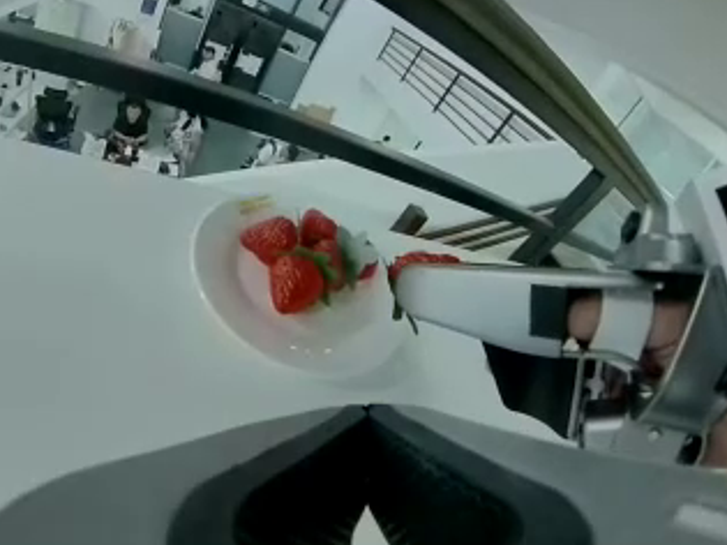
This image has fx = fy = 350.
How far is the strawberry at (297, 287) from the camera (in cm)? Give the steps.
True size ≈ 3.3 cm
Edges: (297, 255), (297, 312)
Apparent size = 312 − 255 = 57 px
Distance from the camera = focal length × true size / apparent size = 350 × 3.3 / 57 = 20.3 cm
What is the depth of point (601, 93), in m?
4.08
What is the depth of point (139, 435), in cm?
11.8
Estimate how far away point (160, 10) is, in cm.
518.2
